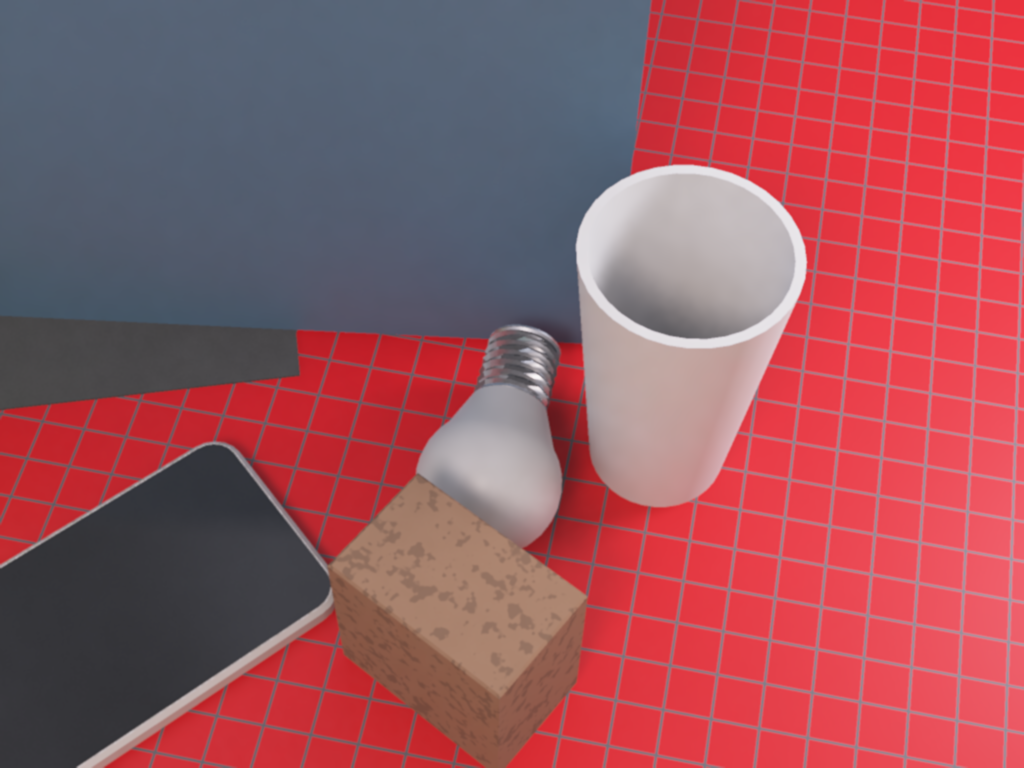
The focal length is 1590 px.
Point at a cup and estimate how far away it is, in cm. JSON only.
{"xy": [686, 286], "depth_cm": 51.3}
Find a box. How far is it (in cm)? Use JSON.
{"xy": [458, 621], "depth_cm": 44.4}
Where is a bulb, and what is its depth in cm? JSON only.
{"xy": [503, 438], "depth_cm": 49.8}
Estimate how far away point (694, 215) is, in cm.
48.8
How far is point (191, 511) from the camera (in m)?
0.526
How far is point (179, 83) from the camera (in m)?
0.469
